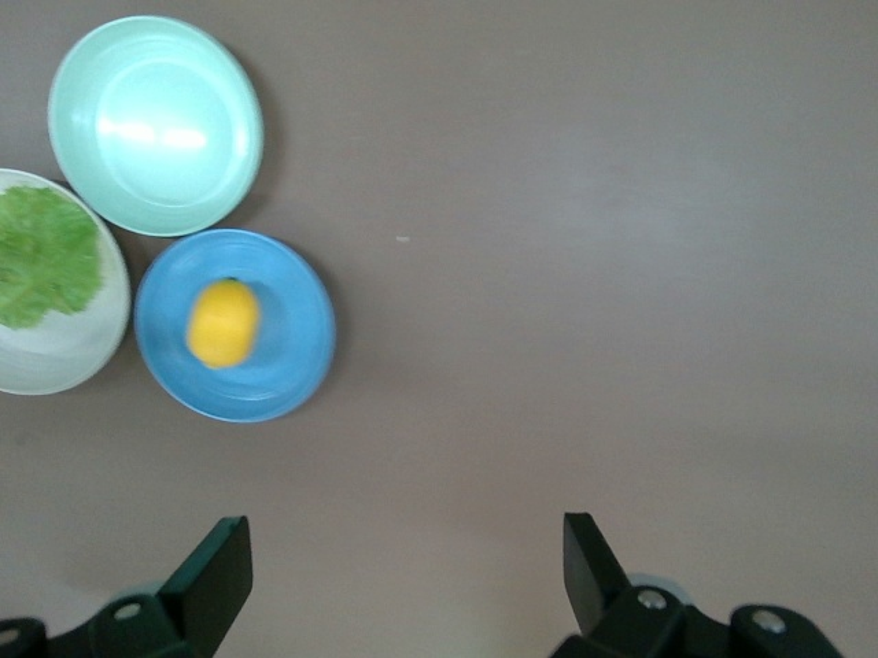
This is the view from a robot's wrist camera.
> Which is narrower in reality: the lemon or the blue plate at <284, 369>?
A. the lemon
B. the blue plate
A
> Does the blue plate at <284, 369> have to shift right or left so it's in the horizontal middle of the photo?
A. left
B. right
B
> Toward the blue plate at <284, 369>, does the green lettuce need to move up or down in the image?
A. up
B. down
B
